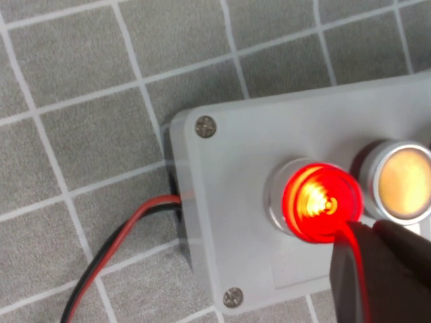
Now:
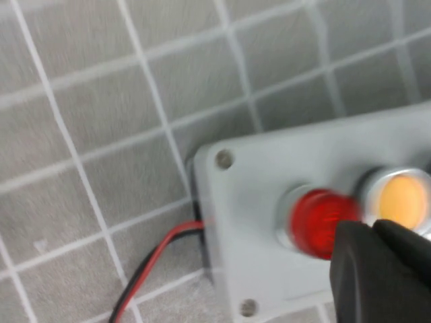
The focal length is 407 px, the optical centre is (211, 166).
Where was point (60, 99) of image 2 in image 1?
[15, 40]
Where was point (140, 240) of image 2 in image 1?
[106, 207]
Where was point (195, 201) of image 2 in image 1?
[169, 167]
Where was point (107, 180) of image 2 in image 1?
[70, 137]
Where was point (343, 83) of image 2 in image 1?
[338, 45]
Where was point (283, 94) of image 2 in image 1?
[273, 53]
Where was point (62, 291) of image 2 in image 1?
[15, 259]
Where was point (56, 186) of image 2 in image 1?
[10, 141]
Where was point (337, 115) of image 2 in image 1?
[331, 81]
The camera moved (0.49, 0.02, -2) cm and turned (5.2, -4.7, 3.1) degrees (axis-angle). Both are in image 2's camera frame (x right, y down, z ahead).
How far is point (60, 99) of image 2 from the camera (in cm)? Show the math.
In image 1: (15, 40)
Lens distortion: small
Corrected for the turn = (15, 40) rotated by (-5.2, 4.7, -3.1) degrees = (53, 92)
Shift in x = 53 - 60 = -7 px, too small to triangulate
Depth by eye: about 20.0 cm
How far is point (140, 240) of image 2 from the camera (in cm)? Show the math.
In image 1: (106, 207)
Lens distortion: small
Corrected for the turn = (106, 207) rotated by (-5.2, 4.7, -3.1) degrees = (143, 248)
Shift in y = 248 - 240 = 8 px, too small to triangulate
Depth by eye: about 20.9 cm
